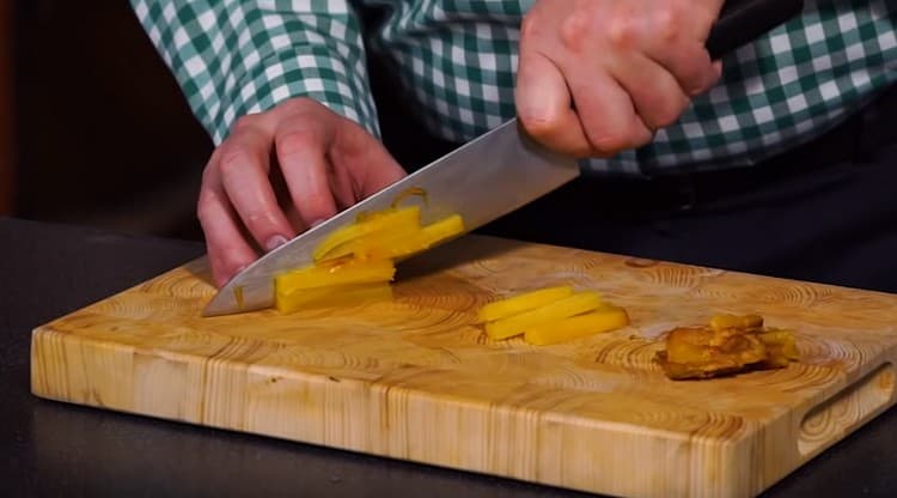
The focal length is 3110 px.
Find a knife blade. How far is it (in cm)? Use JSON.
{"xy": [447, 190], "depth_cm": 147.8}
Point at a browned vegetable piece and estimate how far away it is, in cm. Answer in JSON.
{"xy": [725, 348], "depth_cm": 133.8}
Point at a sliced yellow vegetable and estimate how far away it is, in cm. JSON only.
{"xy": [402, 241], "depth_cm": 148.1}
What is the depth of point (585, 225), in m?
1.649
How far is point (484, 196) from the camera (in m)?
1.489
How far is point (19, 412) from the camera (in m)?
1.383
